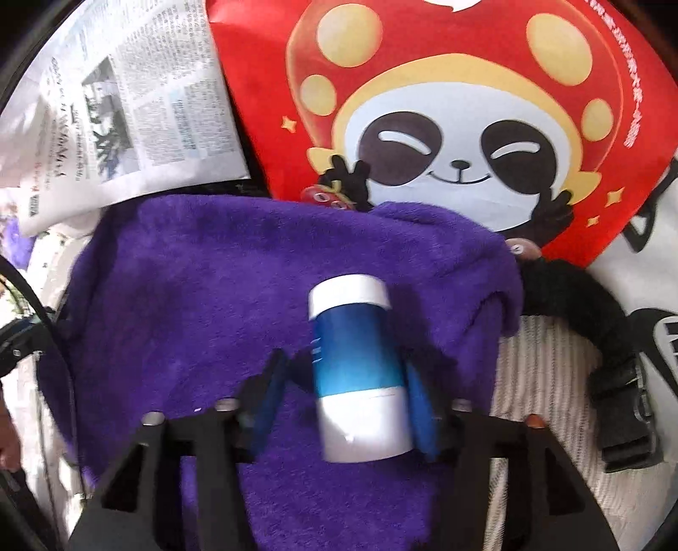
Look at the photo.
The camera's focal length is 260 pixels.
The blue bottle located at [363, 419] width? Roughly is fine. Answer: It measures about 33 millimeters.
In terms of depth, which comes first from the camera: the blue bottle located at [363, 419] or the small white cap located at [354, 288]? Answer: Looks like the blue bottle.
